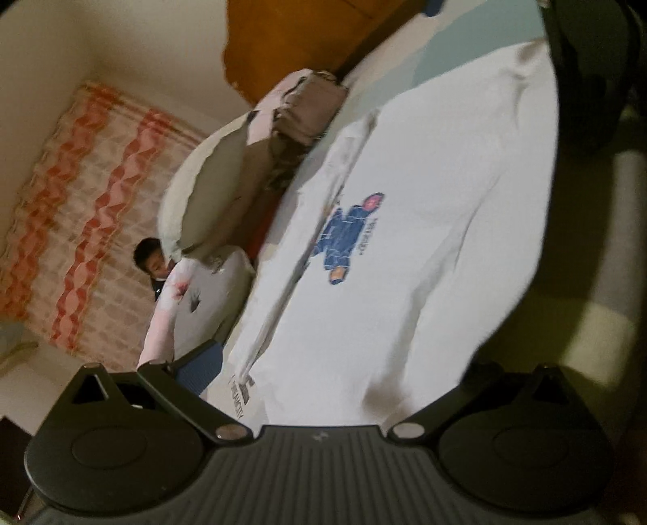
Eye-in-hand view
please estimate depth for the point at column 231, row 142
Report lengths in centimetres. Number only.
Answer:
70.8
please estimate depth for the point at column 116, row 292
Report lengths in centimetres. Number only.
Answer:
214.7
please estimate depth for the point at column 81, row 342
Report lengths in centimetres. Number only.
Answer:
204.3
please estimate depth for the point at column 119, row 356
Report lengths in centimetres. Number only.
Answer:
218.5
please estimate depth for the point at column 412, row 202
Report lengths in centimetres. Number only.
Answer:
23.0
